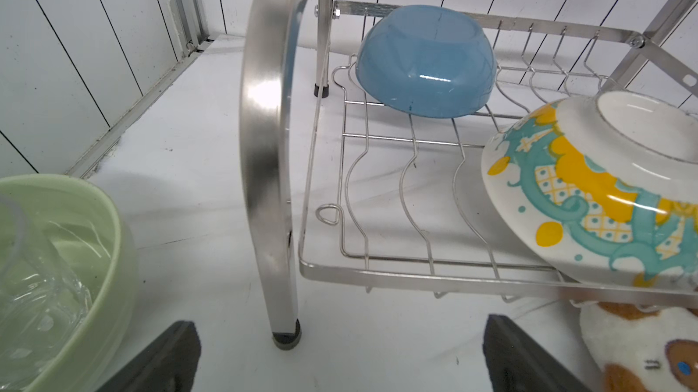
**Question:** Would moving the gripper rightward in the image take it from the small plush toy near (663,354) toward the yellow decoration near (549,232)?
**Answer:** no

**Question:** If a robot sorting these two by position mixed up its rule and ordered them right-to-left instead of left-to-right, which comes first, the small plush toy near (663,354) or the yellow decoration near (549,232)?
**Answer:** the small plush toy

